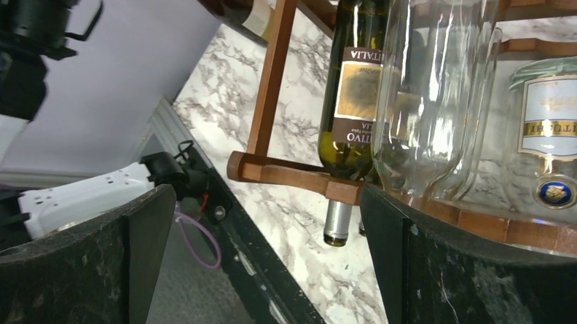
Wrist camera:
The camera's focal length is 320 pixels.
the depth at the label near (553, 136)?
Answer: 0.310m
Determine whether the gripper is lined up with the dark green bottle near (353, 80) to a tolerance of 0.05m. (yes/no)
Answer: no
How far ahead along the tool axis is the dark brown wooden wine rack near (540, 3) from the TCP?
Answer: 0.200m
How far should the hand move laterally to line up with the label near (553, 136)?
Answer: right: 0.278m
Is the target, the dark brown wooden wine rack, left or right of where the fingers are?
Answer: right
